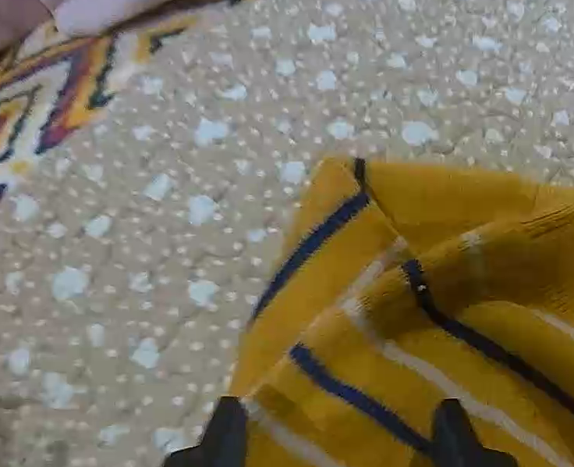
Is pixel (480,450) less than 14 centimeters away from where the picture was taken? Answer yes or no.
yes
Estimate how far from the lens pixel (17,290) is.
0.191 meters
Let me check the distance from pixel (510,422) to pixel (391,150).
0.129 meters
